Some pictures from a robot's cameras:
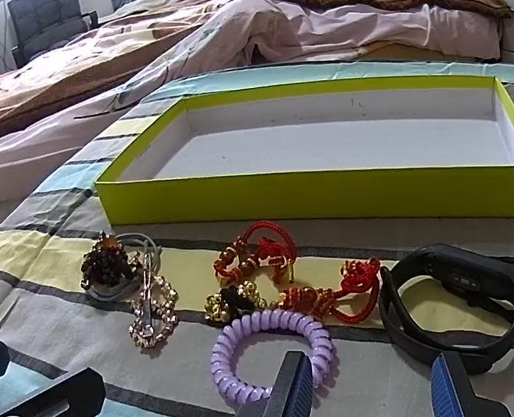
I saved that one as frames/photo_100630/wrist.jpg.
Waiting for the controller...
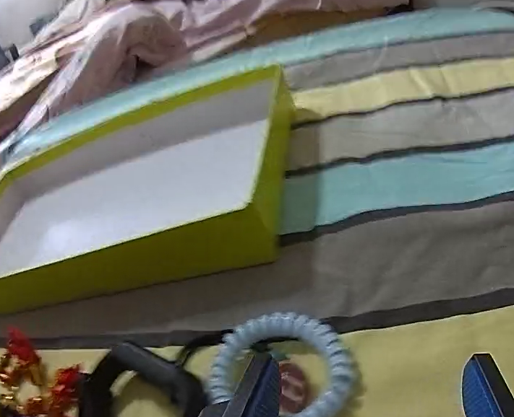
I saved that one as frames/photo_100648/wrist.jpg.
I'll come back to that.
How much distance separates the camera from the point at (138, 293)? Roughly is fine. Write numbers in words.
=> twenty-two centimetres
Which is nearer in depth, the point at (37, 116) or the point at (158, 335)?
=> the point at (158, 335)
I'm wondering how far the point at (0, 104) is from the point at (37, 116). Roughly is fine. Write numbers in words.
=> sixty-eight centimetres
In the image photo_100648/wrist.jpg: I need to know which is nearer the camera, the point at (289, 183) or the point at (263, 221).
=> the point at (263, 221)
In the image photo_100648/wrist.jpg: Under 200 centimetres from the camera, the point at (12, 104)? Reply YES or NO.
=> YES
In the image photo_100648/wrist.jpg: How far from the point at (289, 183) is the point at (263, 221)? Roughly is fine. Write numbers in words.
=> six centimetres
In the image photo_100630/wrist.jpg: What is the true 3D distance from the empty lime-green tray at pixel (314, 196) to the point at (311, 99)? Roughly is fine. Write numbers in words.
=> fifteen centimetres
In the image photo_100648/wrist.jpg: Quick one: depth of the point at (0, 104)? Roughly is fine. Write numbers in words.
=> one hundred twenty-four centimetres
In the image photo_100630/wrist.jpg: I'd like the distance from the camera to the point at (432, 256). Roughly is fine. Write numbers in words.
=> eighteen centimetres
